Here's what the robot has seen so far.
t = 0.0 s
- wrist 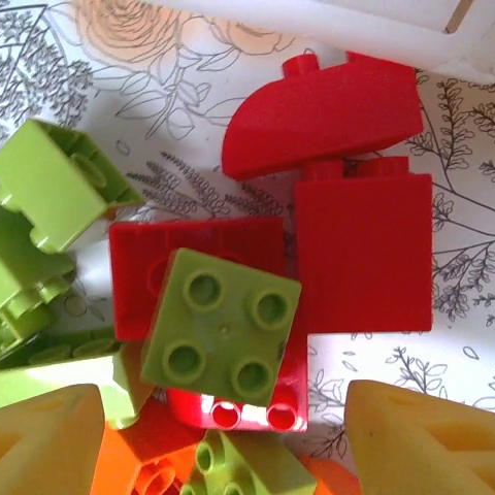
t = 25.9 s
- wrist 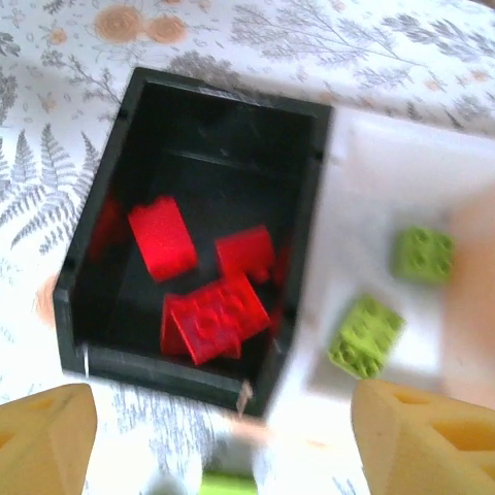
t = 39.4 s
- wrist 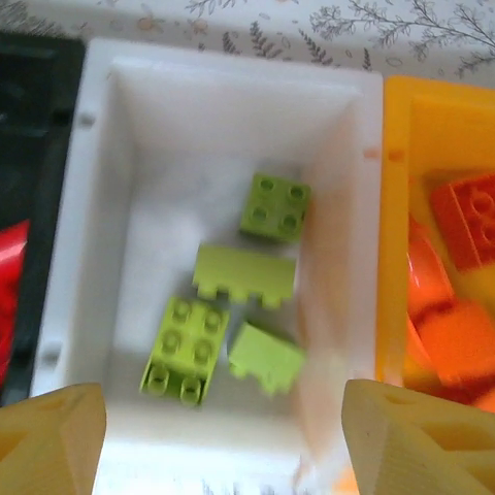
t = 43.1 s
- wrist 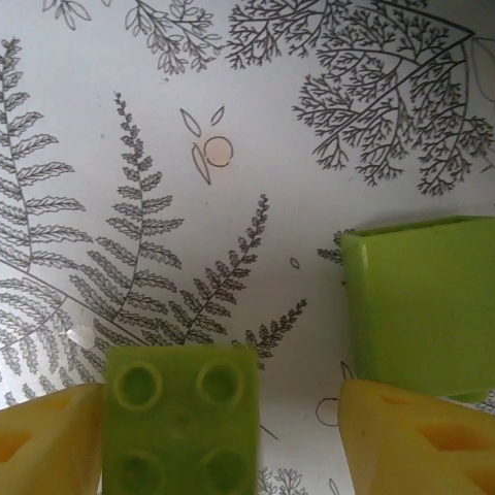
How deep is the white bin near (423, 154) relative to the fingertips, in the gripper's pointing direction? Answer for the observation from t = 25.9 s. approximately 16.5 cm
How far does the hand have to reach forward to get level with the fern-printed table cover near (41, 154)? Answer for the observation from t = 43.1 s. approximately 3.0 cm
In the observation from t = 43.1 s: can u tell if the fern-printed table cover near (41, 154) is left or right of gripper left
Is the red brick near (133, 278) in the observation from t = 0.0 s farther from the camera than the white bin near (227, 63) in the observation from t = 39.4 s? no
